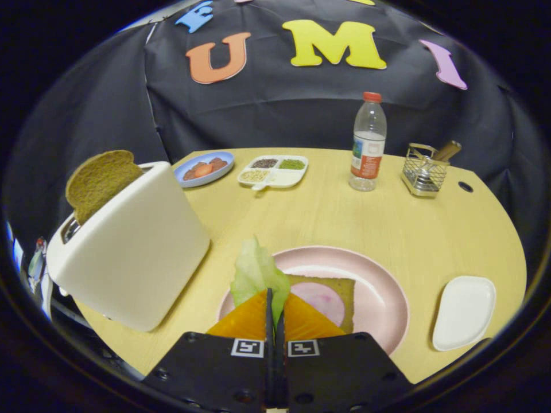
smooth cream toaster position in the image:
(136, 252)
distance from the spot at (384, 285) to the spot at (278, 321):
6 in.
table position in the image:
(398, 223)
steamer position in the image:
No steamer in this image.
bread slice pixel:
(341, 288)
lens-to-pink plate located at (377, 287) distance:
7 in.
